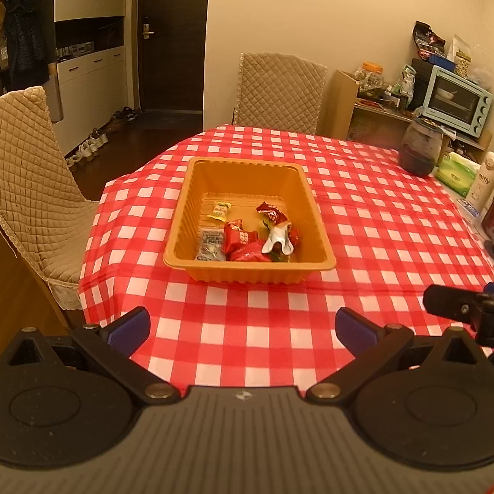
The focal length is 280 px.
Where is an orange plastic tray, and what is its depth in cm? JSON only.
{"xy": [245, 184], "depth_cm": 54.5}
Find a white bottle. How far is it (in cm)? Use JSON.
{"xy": [483, 184], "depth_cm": 56.8}
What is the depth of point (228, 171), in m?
0.532
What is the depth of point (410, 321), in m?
0.359
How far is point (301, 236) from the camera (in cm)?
44.4
